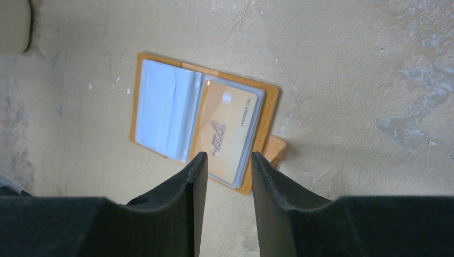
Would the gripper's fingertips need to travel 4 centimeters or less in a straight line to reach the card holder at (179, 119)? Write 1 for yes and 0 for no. 0
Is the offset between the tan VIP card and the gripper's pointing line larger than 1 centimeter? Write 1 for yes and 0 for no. 1
